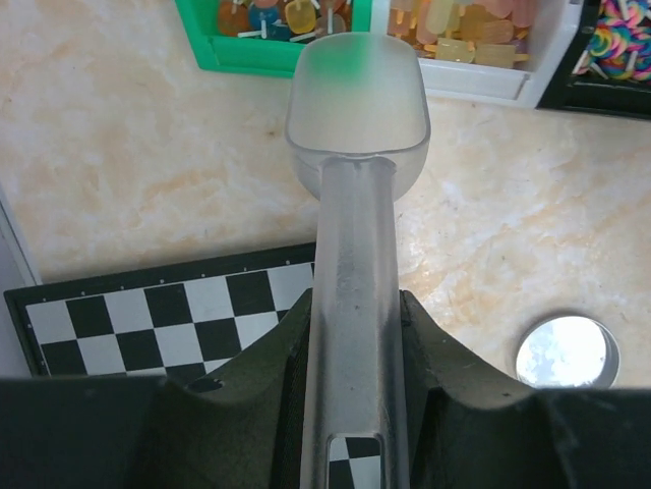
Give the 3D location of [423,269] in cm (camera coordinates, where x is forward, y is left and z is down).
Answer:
(36.2, -8.2, 2.1)

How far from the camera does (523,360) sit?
364 mm

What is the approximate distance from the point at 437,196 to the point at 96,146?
28.4 centimetres

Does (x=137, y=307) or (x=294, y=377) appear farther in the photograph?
(x=137, y=307)

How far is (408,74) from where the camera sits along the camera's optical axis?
0.481 ft

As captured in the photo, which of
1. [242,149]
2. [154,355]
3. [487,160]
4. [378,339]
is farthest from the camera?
[154,355]

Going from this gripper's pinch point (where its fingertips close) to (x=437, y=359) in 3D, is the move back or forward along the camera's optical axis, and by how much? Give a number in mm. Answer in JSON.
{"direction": "back", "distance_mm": 60}

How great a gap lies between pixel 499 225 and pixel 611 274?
0.334ft

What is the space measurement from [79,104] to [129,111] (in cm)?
4.2

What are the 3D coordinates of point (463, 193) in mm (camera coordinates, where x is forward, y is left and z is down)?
(345, -111, -41)

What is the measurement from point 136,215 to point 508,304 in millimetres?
322

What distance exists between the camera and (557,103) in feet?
0.948

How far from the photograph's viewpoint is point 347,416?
0.342 feet

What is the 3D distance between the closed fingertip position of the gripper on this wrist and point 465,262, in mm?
232

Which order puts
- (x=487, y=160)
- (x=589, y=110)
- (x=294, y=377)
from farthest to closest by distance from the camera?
(x=487, y=160), (x=589, y=110), (x=294, y=377)

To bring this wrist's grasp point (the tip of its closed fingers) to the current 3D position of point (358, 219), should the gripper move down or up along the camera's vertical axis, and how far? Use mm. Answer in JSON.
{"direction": "up", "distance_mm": 26}

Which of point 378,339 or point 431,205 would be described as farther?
point 431,205

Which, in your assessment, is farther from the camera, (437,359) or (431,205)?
(431,205)

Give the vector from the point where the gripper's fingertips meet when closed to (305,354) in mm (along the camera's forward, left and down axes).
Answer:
(-47, 16, 6)

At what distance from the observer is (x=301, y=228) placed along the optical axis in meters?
0.368

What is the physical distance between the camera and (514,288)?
13.97 inches

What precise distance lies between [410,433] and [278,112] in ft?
0.983

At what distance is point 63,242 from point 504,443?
0.431m

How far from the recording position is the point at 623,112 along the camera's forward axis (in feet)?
0.939

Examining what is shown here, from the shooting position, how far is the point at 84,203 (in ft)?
1.274

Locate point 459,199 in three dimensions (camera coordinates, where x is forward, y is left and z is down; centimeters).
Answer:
(34.6, -10.8, -3.6)

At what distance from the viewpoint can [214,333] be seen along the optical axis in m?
0.374
